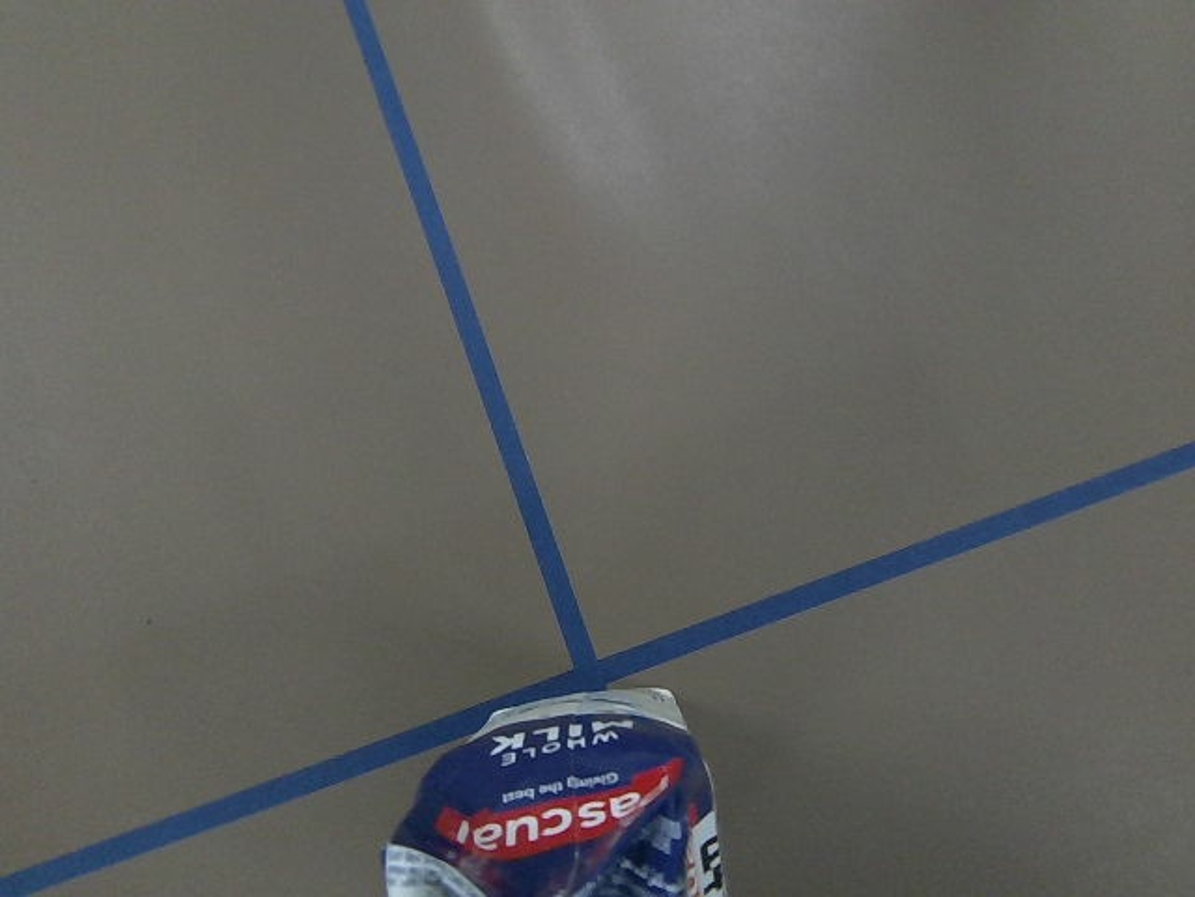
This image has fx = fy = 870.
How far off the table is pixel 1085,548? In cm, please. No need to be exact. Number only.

0

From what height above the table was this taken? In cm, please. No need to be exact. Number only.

36

